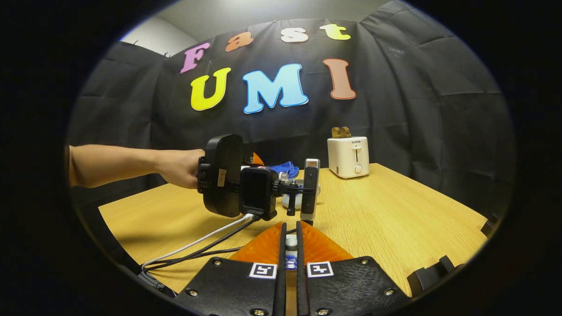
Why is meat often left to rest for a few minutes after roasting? Resting helps the meat keep its juices when it is cut.
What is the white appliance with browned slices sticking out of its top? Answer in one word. Toaster
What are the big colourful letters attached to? The black cloth backdrop
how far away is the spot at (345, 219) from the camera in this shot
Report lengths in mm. 253mm.
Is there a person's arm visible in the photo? Yes, a bare arm reaches in from the left side.
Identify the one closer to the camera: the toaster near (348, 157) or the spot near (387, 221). The spot near (387, 221).
